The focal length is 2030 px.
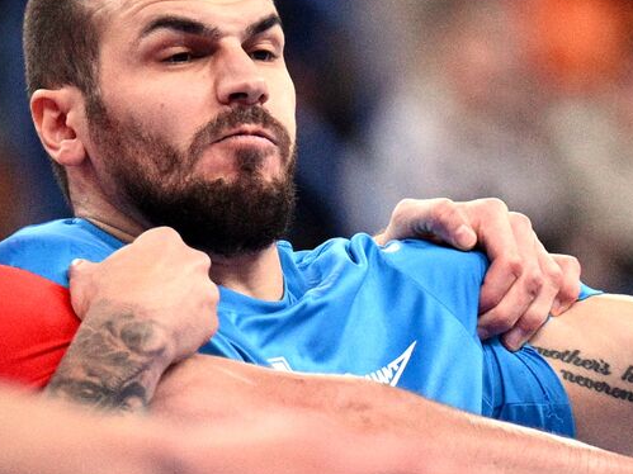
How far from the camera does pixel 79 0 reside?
407cm

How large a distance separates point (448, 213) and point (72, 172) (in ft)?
2.50

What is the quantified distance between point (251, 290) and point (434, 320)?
360 millimetres

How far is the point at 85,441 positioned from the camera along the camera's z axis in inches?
75.0

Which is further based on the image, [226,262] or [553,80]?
[553,80]

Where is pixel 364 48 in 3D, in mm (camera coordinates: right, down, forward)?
(214, -833, 8965)

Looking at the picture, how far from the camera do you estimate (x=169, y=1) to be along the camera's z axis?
3944mm

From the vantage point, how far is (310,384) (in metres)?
3.47

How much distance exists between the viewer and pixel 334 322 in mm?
3916

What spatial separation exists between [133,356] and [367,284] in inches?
36.0

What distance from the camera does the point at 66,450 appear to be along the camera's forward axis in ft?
6.22

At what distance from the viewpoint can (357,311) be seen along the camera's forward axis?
395 centimetres

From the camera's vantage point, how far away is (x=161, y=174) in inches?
153

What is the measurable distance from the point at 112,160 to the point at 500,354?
0.86 m

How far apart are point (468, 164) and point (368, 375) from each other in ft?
15.3

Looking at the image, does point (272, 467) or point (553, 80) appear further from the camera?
point (553, 80)

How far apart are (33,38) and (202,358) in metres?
1.12

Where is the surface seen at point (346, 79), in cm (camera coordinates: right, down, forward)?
(13, -68, 872)

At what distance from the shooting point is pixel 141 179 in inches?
154

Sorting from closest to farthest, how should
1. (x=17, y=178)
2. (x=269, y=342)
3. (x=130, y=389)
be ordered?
(x=130, y=389) → (x=269, y=342) → (x=17, y=178)

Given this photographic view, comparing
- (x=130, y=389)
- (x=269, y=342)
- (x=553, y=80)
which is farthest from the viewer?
(x=553, y=80)

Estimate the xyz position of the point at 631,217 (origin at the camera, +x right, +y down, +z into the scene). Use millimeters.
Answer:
(1393, -87, 8930)

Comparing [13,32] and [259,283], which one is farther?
[13,32]
